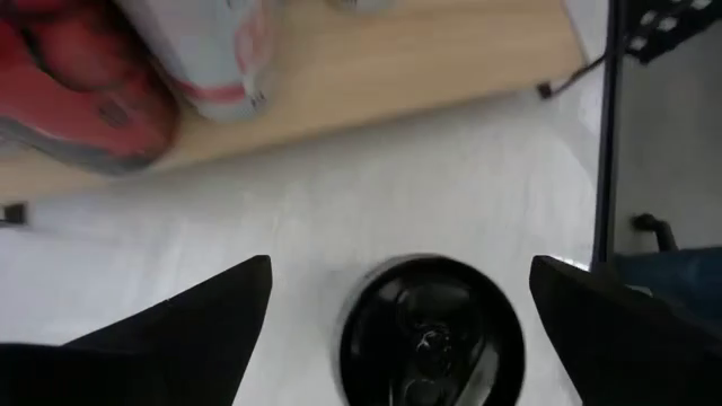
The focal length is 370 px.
To point the jaws dead-on at the shelf board at (432, 54), how much should they move horizontally and vertically in the gripper frame in m? right by 0.04 meters, then up by 0.07 meters
Along the direction of approach, how far does the can at (207, 35) lie ahead of the tips in m? 0.05 meters
How far does the hand need to go straight ahead to be even with the shelf board at (432, 54) in m? 0.17 meters
Horizontal and vertical move so the jaws point at the can at (207, 35) in m? left by 0.07 meters, then up by 0.07 meters
